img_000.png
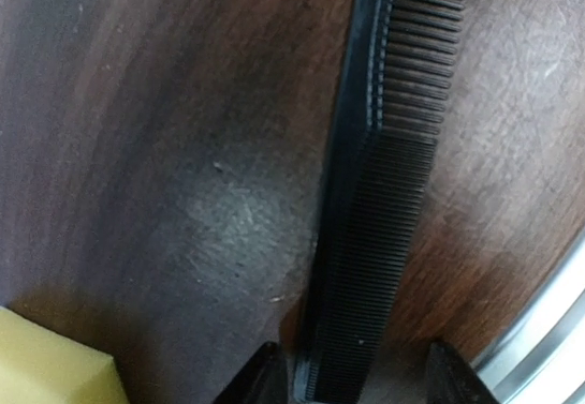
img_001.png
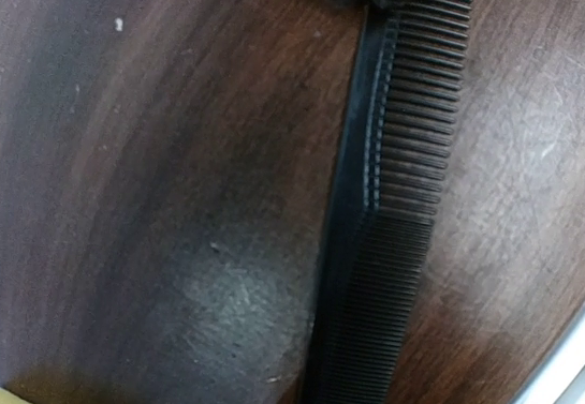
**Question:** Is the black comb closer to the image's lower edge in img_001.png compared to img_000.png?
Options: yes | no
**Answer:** yes

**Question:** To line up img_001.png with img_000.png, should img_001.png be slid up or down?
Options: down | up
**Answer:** up

